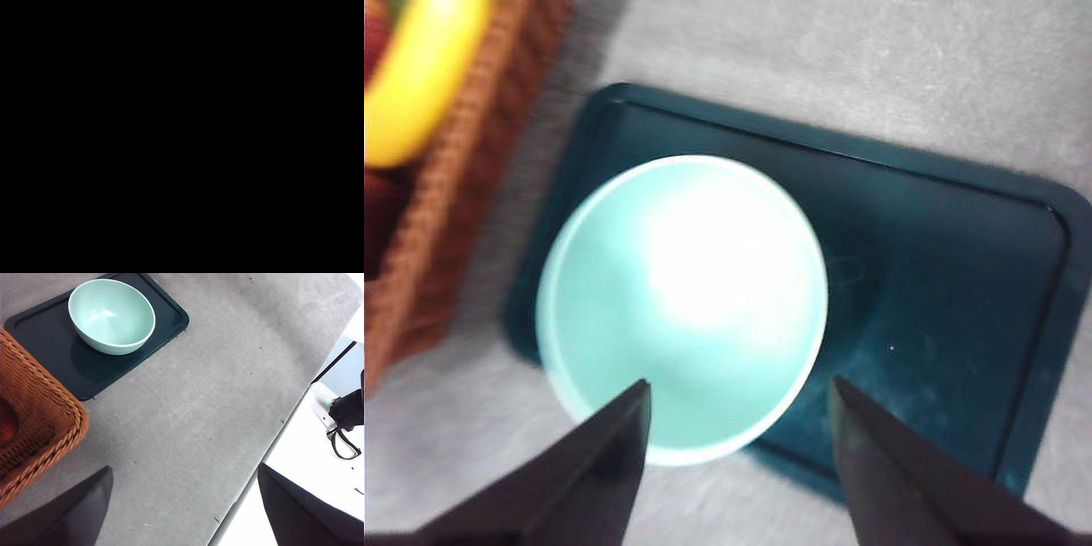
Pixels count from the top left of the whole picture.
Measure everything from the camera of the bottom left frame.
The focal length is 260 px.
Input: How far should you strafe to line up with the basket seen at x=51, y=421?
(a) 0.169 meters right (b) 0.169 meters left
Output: (b)
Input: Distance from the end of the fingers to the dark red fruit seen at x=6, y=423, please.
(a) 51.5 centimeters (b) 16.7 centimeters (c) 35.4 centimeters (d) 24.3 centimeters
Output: (d)
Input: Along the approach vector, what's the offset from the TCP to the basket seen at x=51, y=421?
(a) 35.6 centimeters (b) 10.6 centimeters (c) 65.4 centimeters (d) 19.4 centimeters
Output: (d)
